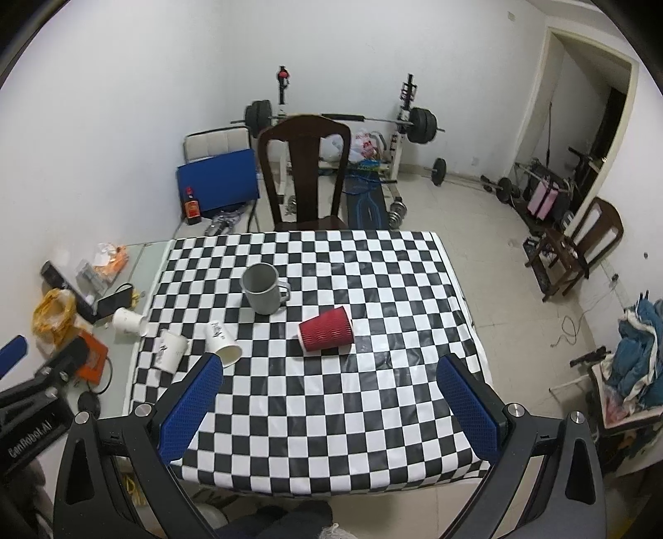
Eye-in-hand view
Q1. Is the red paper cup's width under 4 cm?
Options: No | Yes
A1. No

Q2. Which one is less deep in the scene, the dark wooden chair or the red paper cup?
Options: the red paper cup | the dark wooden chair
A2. the red paper cup

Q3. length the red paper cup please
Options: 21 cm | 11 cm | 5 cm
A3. 11 cm

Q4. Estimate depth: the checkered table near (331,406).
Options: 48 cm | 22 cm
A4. 48 cm

